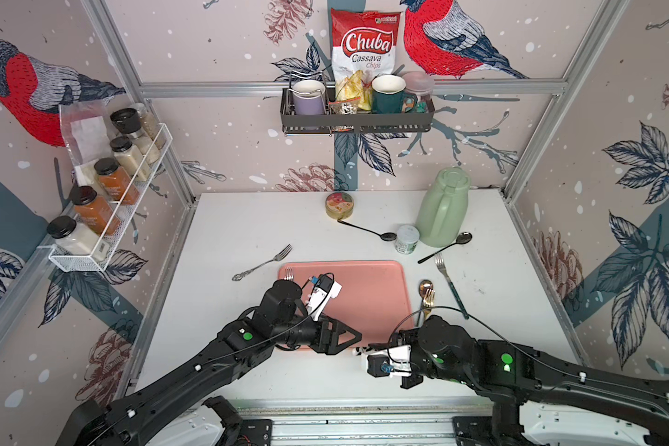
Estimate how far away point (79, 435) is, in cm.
40.6
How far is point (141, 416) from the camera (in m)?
0.435
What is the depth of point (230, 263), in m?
1.046
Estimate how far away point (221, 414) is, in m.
0.643
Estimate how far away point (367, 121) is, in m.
0.896
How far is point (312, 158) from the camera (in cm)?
117.8
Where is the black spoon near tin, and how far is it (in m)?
(385, 236), 1.114 m
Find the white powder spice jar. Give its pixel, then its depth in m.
(72, 238), 0.614 m
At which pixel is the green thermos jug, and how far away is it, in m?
(442, 210), 0.919 m
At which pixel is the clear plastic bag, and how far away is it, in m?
(88, 144), 0.720 m
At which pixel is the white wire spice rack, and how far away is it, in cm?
(86, 248), 63.3 cm
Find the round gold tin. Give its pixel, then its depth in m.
(339, 206), 1.156 m
